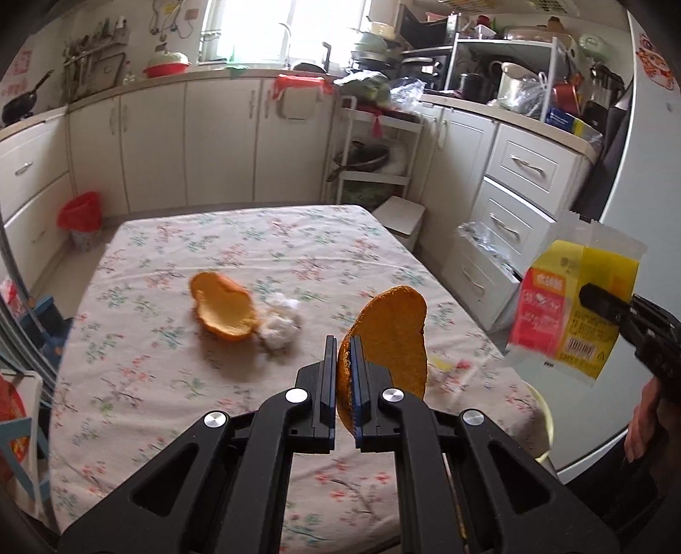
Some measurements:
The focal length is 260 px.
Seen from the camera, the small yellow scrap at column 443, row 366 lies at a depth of 247 mm.
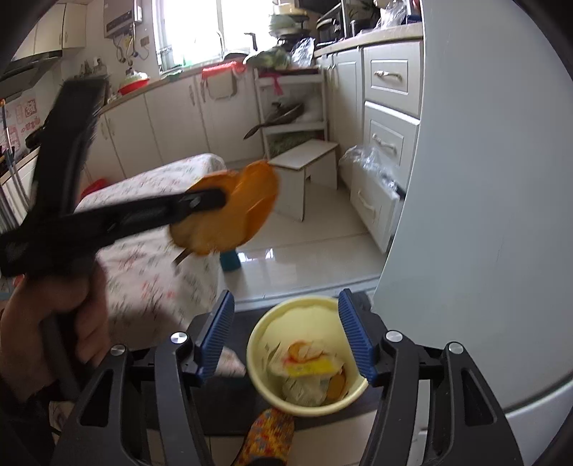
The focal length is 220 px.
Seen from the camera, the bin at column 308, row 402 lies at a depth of 376 mm.
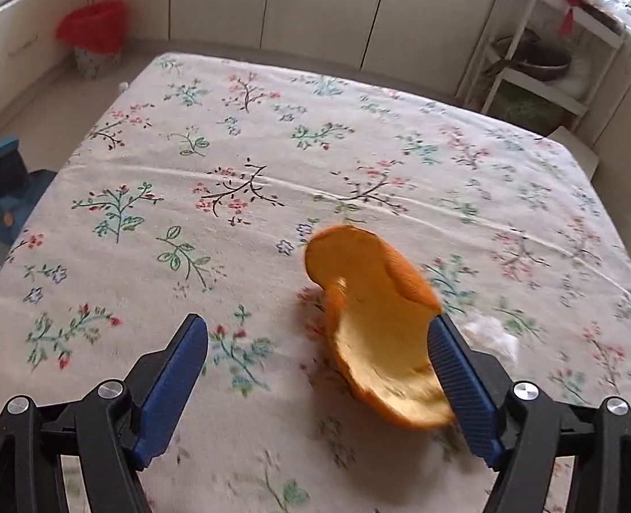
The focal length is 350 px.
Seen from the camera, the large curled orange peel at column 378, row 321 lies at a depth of 155 mm.
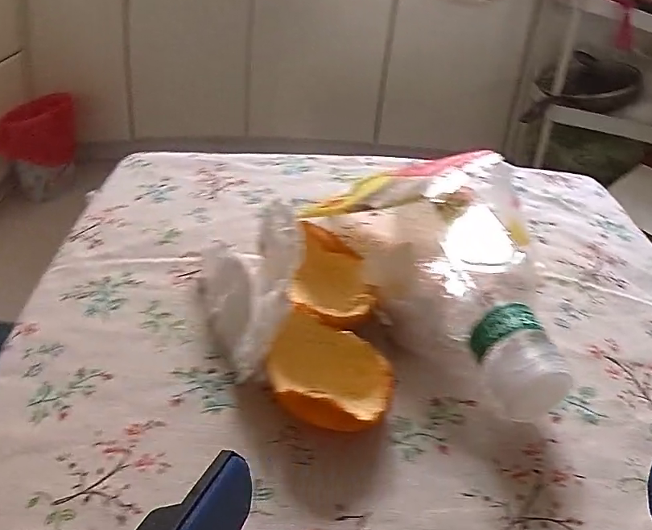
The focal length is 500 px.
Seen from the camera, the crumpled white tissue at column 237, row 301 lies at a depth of 272 mm.
